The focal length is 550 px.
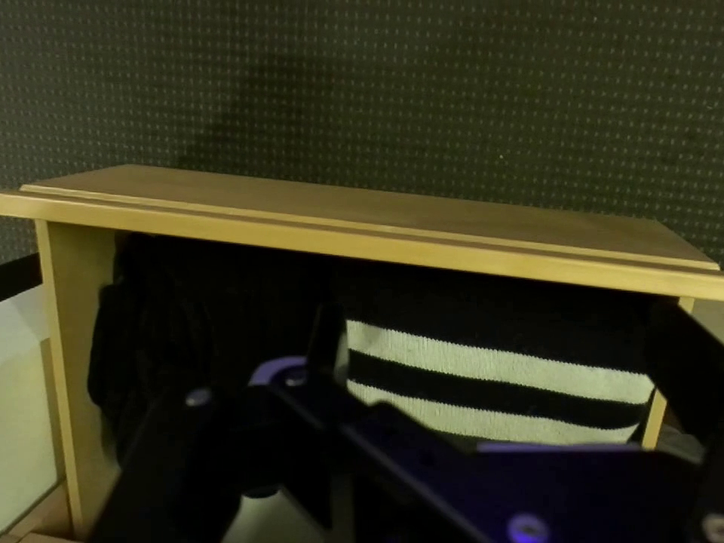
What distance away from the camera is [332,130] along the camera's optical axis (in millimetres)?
1158

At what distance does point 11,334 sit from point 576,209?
964mm

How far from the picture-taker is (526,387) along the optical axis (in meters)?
0.422

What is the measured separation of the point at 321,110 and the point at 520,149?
414mm

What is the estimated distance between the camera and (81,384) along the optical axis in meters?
0.584

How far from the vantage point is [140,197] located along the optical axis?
0.462 meters

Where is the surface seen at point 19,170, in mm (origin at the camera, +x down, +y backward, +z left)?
(-234, -1325, 787)

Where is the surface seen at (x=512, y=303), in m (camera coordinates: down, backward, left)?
(0.025, -0.421, -0.116)

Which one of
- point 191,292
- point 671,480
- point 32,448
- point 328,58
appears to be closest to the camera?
point 671,480

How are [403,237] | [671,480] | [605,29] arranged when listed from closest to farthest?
[671,480] < [403,237] < [605,29]

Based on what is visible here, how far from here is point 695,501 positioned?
2.85 inches

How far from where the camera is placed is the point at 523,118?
107.0 cm

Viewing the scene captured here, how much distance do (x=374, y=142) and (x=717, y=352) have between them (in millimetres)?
1063

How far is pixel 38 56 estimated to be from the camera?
1.229 m

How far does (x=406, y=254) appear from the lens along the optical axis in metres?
0.408

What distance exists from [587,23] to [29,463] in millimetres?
1082

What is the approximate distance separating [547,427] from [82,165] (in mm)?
1215

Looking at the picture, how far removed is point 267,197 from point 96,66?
0.933 meters

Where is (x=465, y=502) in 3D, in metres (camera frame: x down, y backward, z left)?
(0.031, -0.073, -0.014)

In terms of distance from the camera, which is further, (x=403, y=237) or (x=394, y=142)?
(x=394, y=142)

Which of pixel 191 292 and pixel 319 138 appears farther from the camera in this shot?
pixel 319 138

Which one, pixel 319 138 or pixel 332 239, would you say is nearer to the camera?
pixel 332 239

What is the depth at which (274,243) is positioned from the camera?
1.398ft
